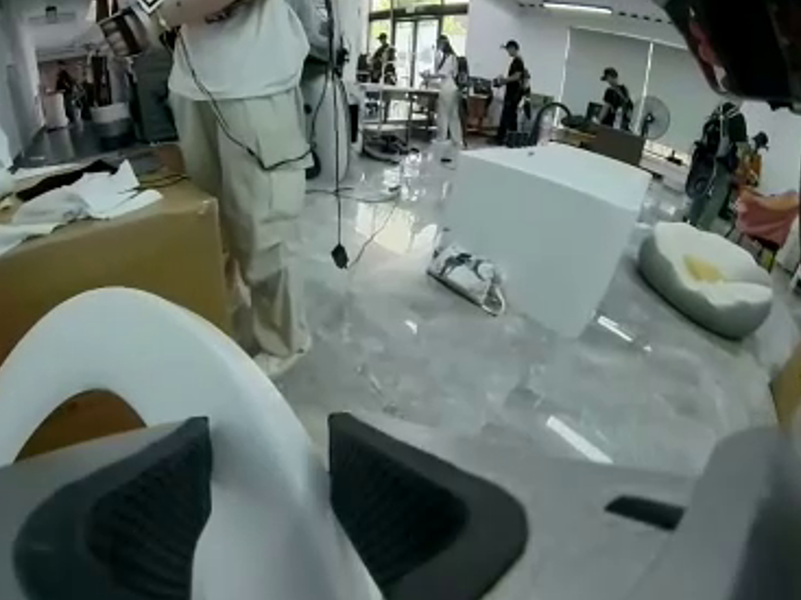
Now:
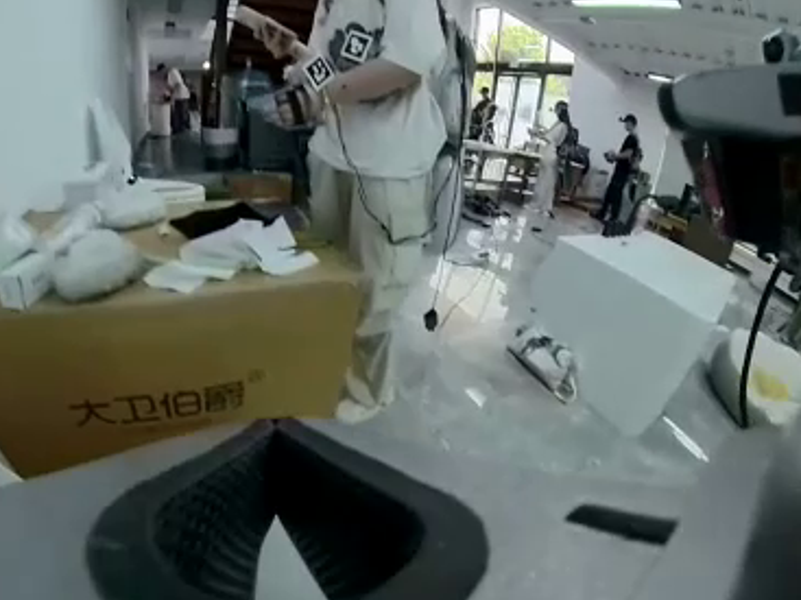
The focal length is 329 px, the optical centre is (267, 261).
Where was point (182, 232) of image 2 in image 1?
[22, 200]
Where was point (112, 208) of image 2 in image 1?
out of view
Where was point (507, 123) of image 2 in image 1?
[408, 65]
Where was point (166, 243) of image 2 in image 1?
[5, 214]
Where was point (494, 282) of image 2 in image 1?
[408, 214]
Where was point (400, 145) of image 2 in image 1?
[255, 60]
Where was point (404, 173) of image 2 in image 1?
[265, 90]
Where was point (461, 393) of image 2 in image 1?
[386, 326]
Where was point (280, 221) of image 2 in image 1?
[124, 165]
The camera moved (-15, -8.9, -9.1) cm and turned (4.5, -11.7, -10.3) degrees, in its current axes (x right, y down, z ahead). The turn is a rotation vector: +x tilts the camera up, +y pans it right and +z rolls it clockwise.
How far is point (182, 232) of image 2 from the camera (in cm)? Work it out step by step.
Same point in image 1: (22, 200)
Lens distortion: too large to triangulate
Estimated depth ≈ 83.8 cm
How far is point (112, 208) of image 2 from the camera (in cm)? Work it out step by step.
Same point in image 1: out of view, so can't triangulate
Estimated depth ≈ 85.2 cm
